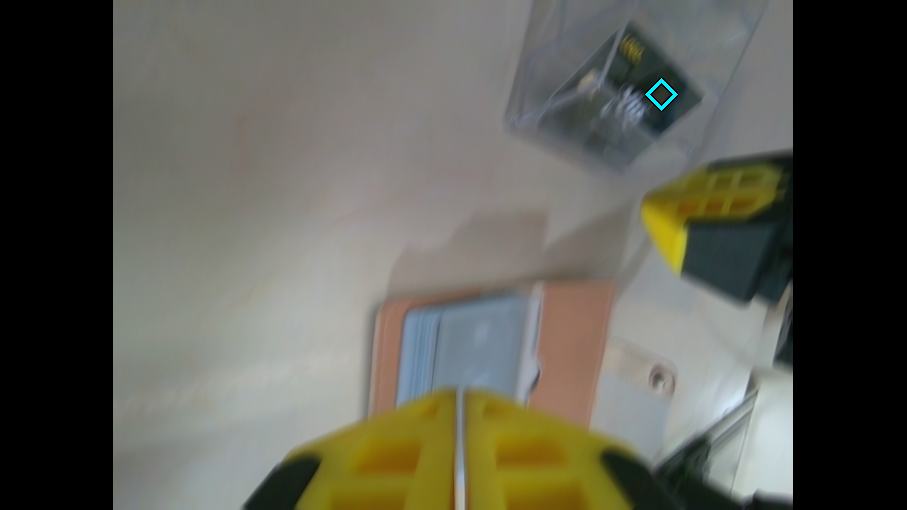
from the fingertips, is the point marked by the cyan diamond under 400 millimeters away yes
